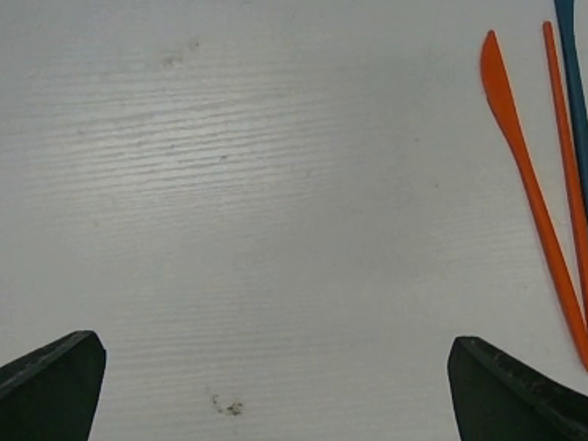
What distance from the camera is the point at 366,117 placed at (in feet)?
1.102

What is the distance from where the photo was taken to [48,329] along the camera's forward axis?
313 mm

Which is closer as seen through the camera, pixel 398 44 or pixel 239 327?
pixel 239 327

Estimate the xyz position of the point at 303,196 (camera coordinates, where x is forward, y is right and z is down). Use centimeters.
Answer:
(32.8, 0.5, -1.2)

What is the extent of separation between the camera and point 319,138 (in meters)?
0.333

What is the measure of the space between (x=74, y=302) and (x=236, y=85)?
14.0cm

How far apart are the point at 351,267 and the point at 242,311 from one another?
0.198ft

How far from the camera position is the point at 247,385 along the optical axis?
12.24 inches

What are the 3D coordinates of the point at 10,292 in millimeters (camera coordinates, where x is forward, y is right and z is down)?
(316, -144, 37)

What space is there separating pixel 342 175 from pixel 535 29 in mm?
134

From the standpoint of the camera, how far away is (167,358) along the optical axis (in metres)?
0.312

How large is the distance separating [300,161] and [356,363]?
0.108 metres

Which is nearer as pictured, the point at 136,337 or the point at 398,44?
the point at 136,337

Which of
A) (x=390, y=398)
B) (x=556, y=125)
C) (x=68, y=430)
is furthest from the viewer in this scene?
(x=556, y=125)

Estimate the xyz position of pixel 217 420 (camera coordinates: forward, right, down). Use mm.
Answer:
(308, -39, 101)

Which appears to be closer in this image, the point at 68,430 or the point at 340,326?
the point at 68,430

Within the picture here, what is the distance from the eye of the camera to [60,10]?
34.1cm

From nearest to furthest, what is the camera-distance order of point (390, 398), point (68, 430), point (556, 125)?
1. point (68, 430)
2. point (390, 398)
3. point (556, 125)

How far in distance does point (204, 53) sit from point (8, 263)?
0.488 ft

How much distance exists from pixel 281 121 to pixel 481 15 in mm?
124

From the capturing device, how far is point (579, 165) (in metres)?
0.335

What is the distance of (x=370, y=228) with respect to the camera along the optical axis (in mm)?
326

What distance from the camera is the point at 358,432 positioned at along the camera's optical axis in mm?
308
